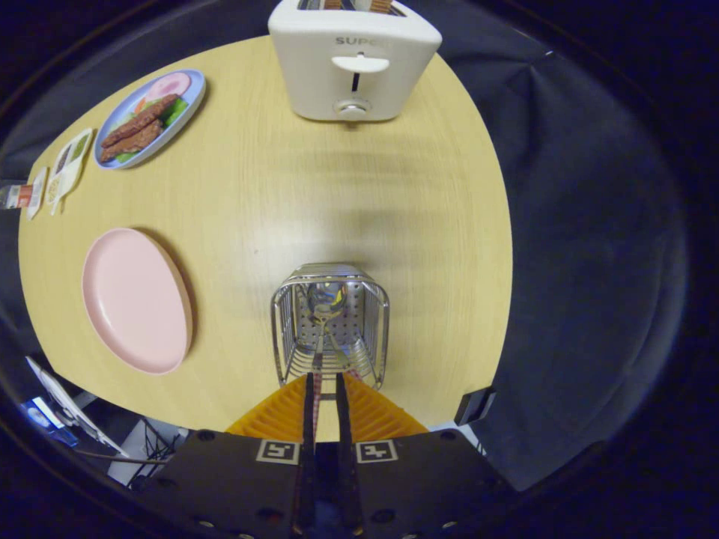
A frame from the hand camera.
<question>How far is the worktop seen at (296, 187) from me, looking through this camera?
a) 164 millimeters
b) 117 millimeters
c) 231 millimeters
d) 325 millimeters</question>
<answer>c) 231 millimeters</answer>
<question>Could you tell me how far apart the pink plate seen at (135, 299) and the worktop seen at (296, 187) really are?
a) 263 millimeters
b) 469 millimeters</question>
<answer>a) 263 millimeters</answer>
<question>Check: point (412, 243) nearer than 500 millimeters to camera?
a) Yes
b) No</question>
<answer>a) Yes</answer>
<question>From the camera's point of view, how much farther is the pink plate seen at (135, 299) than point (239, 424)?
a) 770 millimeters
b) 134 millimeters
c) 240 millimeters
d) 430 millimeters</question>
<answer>b) 134 millimeters</answer>
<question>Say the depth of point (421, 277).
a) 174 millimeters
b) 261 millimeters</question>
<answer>b) 261 millimeters</answer>
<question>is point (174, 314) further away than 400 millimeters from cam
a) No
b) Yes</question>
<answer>a) No</answer>
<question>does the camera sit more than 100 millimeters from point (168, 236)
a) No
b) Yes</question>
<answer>b) Yes</answer>
